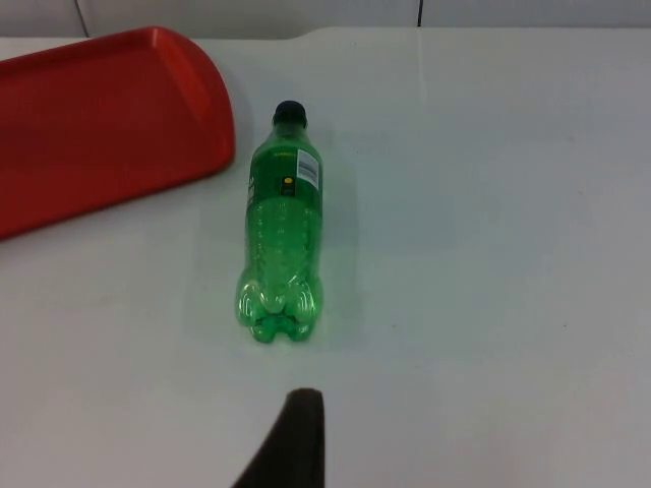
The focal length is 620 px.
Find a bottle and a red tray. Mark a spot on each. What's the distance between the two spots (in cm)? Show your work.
Bottle: at (279, 287), depth ≈ 42.6 cm
Red tray: at (112, 119), depth ≈ 62.0 cm
Difference across the image ≈ 24.0 cm
Depth difference = 62.0 − 42.6 = 19.4 cm
Total distance = √(difference across the image² + depth difference²) = √(24.0² + 19.4²) = 30.9 cm
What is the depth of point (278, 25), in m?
0.739
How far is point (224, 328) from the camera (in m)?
0.465
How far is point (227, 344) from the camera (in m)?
0.457
